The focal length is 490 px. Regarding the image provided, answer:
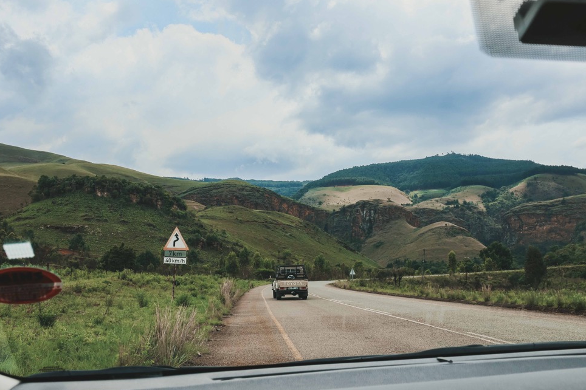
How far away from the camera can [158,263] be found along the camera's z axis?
665 centimetres

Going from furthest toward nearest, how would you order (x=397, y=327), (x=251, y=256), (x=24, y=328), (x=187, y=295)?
(x=251, y=256), (x=187, y=295), (x=397, y=327), (x=24, y=328)

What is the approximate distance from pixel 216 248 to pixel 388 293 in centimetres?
1564

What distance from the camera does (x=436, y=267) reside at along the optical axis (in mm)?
5985

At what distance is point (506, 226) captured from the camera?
18.8 ft

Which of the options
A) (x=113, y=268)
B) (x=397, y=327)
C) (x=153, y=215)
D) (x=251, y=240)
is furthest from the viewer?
(x=251, y=240)

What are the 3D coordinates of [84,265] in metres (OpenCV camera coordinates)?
(-1.57, 0.54, 3.72)

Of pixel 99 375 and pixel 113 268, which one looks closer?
pixel 99 375

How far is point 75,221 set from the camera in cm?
450

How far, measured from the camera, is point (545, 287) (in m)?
8.12

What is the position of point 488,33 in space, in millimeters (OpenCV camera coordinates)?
(1040, -860, 2637)

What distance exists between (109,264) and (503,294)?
13.9 meters

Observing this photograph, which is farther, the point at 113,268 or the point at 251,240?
the point at 251,240

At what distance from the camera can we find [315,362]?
3.04 metres

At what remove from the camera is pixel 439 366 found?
9.09 ft

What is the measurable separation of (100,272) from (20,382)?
75.1 inches

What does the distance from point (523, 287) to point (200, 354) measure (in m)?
5.69

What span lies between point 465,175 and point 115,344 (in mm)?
5751

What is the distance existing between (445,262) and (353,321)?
6.95 meters

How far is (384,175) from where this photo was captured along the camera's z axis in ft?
45.9

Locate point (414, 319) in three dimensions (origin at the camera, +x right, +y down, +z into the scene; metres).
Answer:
(3.05, 3.13, 12.31)

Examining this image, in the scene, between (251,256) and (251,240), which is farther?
(251,240)

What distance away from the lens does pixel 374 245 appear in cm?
708
